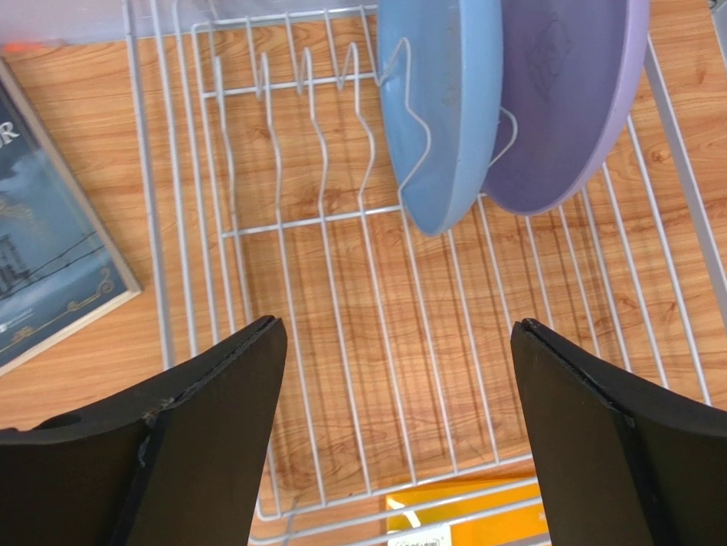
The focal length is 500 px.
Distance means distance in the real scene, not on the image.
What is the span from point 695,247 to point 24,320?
0.50m

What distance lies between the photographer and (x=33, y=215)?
34.8cm

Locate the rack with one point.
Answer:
(316, 218)

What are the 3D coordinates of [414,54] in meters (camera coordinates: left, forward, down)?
(-0.033, 0.316, -0.141)

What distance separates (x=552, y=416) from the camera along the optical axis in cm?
10.8

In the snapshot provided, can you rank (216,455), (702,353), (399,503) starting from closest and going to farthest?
1. (216,455)
2. (399,503)
3. (702,353)

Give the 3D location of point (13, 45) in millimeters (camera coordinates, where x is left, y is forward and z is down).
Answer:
(262, 386, -171)

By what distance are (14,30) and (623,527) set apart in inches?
18.62

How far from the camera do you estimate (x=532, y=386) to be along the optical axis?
0.12 meters

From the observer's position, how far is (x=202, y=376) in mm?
100

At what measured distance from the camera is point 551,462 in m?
0.11

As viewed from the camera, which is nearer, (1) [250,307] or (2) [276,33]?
(1) [250,307]

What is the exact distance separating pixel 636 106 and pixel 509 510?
33.5 cm

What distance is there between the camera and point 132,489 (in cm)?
7.1

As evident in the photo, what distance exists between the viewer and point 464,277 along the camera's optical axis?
14.67 inches

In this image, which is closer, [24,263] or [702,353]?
[24,263]

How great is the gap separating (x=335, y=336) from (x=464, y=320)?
0.10m

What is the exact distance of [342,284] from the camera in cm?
36.9

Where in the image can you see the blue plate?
[437, 102]
